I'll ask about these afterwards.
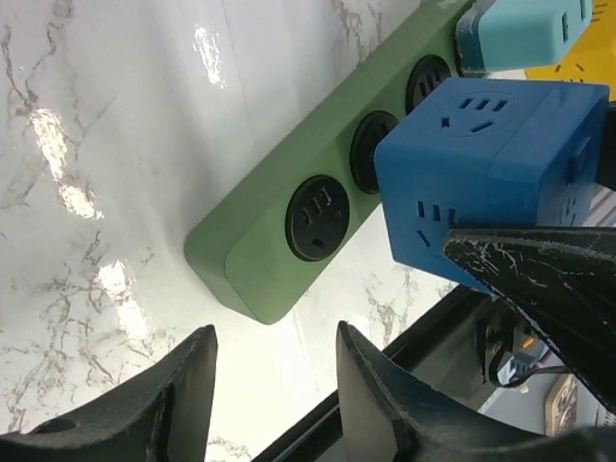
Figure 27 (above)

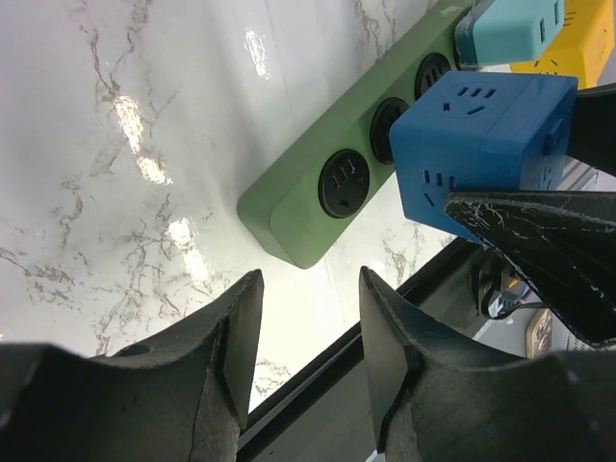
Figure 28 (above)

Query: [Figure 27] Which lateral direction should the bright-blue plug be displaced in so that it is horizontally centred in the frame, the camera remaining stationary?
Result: Left.
